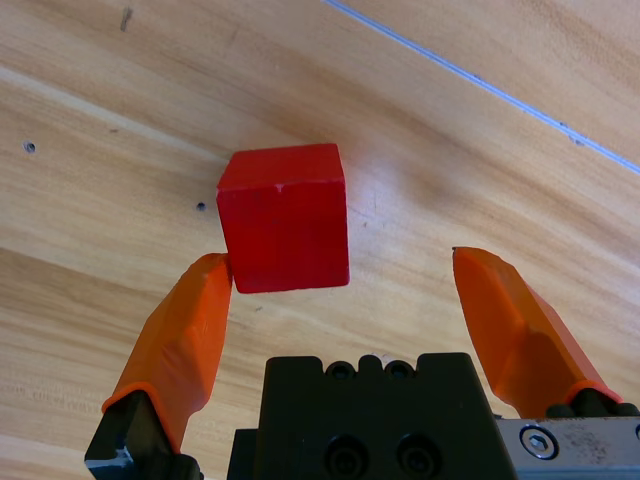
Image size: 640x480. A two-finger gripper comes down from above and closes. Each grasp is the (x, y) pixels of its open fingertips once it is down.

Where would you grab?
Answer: [[212, 210], [370, 194]]

